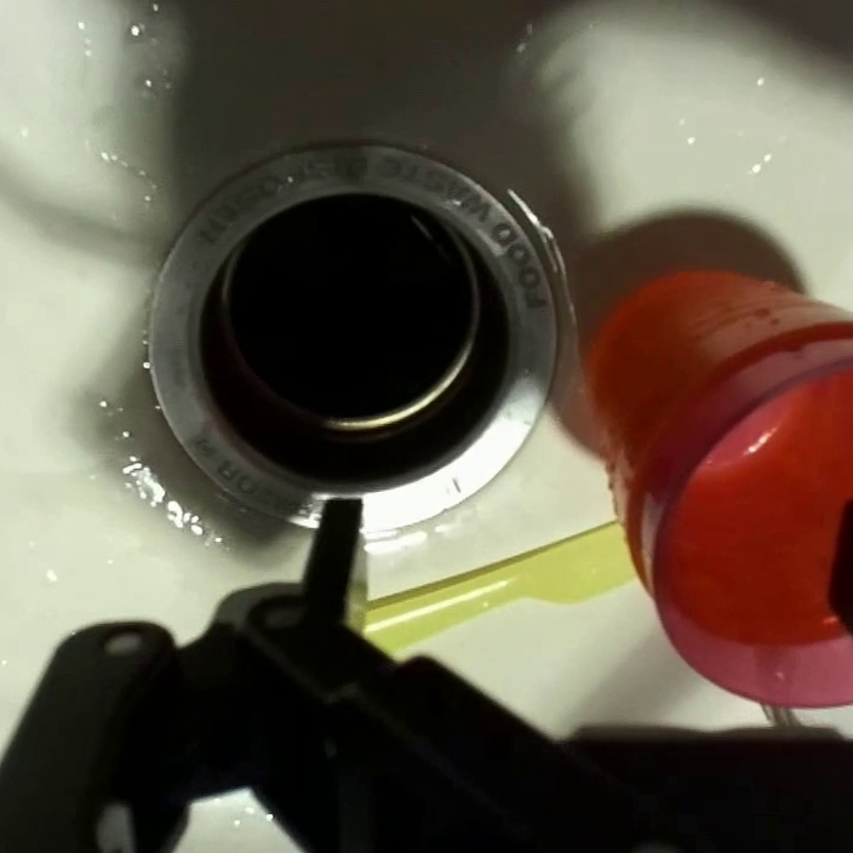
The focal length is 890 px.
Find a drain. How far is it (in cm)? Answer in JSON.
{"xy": [353, 319], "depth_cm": 25.4}
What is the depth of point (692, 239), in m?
0.24
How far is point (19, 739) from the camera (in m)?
0.09
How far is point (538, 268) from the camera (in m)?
0.24
